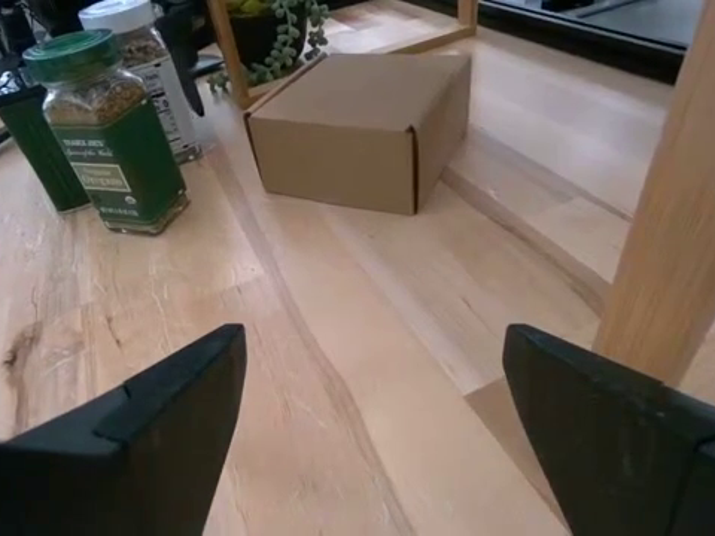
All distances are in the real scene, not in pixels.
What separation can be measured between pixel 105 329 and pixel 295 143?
13.9cm

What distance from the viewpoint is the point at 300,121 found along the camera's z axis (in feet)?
0.85

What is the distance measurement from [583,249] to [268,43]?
343 millimetres

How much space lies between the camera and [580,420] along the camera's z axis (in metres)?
0.08

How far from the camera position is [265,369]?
0.20 metres

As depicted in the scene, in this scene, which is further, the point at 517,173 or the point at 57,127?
the point at 517,173

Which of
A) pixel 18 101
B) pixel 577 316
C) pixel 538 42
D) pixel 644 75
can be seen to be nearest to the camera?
pixel 577 316

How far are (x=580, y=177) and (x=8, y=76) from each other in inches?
13.99

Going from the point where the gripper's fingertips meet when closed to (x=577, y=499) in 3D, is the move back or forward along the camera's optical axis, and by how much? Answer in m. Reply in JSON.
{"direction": "back", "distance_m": 0.026}

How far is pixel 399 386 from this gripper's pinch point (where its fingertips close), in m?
0.09

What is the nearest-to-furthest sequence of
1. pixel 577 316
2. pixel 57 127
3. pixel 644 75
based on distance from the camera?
pixel 577 316 < pixel 57 127 < pixel 644 75

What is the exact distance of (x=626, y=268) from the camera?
0.381 feet

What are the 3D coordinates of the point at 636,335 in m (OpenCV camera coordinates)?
(0.069, 0.017, 0.123)

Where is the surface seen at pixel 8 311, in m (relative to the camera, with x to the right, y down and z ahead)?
(-0.186, 0.023, 0.247)

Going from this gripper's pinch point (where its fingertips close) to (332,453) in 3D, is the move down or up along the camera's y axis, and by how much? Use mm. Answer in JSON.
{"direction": "down", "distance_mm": 47}

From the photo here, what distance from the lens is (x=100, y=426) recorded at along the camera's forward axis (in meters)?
0.06

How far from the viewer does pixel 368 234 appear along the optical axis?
0.859 ft

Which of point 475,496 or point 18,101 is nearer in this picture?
point 475,496

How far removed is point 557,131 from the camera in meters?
0.32

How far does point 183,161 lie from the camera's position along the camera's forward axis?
348 mm

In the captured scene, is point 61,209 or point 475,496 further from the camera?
point 61,209

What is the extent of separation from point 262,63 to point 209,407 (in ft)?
1.41

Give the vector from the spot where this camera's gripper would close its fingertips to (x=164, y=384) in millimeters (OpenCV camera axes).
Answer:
(-34, 0, -37)

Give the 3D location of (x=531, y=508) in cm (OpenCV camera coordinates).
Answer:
(5.3, 7.4, 15.1)

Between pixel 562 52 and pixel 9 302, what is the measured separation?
457mm

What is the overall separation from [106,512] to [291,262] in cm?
20.3

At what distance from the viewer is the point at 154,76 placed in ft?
1.00
